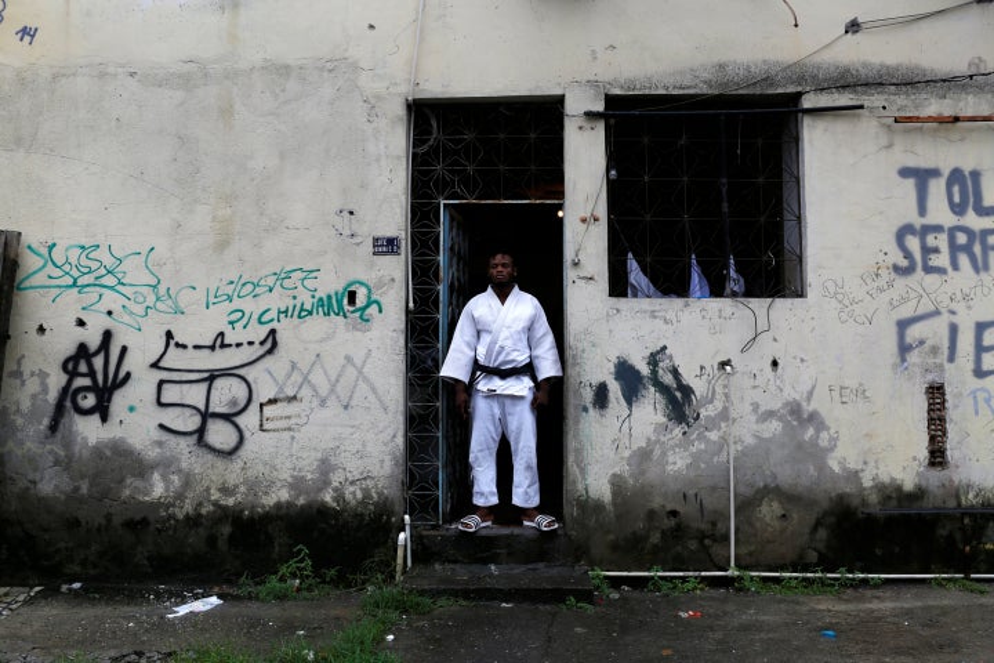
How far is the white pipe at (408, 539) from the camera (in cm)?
541.0
